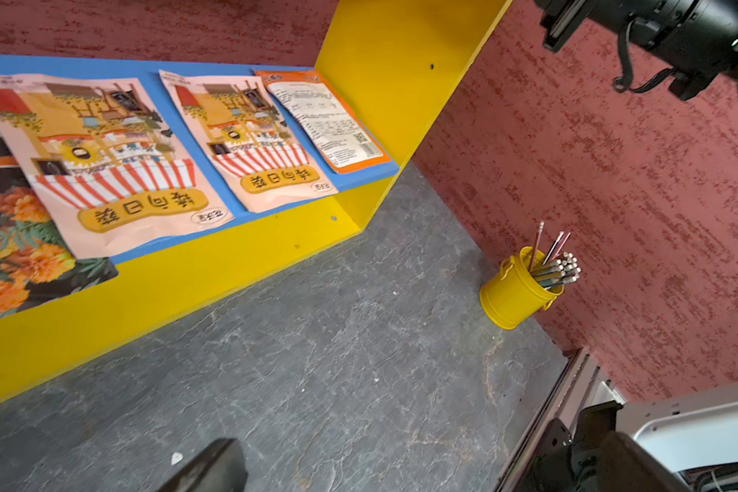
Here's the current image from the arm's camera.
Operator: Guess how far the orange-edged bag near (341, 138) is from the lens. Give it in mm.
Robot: 482 mm
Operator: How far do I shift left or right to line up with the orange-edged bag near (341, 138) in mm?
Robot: left by 101 mm
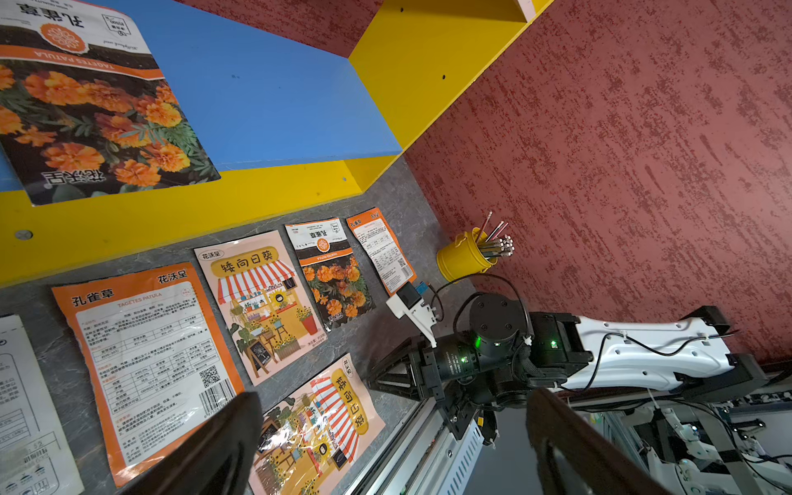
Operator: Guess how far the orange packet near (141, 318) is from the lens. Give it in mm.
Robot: 283 mm
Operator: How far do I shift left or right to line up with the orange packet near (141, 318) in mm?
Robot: left by 256 mm
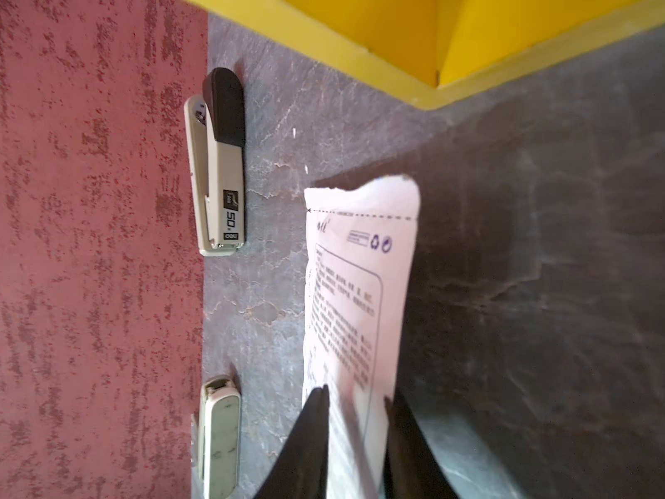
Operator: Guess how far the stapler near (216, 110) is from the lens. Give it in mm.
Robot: 239 mm
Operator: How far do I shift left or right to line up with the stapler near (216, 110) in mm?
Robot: left by 117 mm
